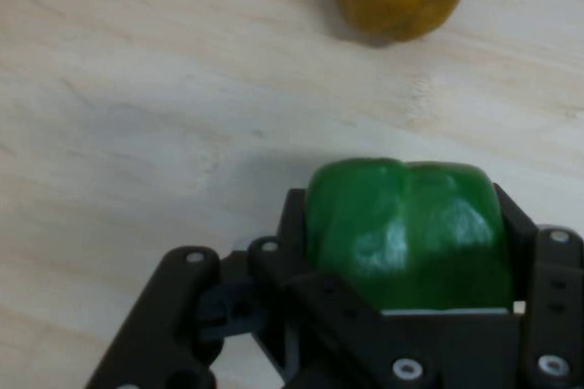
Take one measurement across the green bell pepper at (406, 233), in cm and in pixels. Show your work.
Actual span ~ 5.1 cm
Opposite edges: (307, 235), (504, 232)
Span in pixels = sqrt((504 - 307)**2 + (235 - 232)**2) = 197 px
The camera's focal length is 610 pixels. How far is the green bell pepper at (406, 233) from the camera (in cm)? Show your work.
Distance from the camera = focal length * actual span / span in pixels = 610 * 5.1 / 197 = 15.8 cm
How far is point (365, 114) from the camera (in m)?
0.252
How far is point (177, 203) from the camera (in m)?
0.254
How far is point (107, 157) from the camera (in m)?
0.255
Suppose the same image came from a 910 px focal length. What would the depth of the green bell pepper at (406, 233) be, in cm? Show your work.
Distance from the camera = focal length * actual span / span in pixels = 910 * 5.1 / 197 = 23.6 cm
